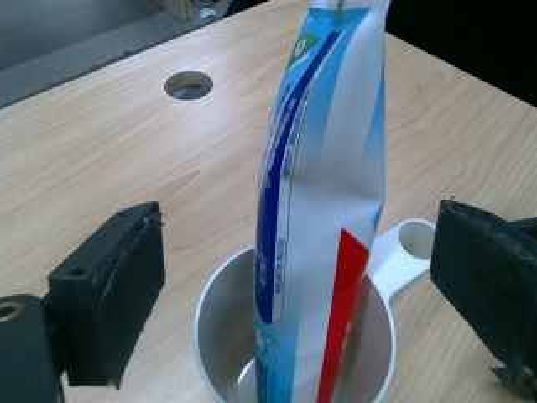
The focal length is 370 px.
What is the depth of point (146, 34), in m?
1.540
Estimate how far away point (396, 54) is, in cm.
42.4
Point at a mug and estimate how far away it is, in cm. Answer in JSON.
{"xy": [400, 257], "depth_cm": 15.3}
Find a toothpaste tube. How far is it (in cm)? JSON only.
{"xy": [323, 180], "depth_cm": 11.2}
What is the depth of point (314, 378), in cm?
15.1
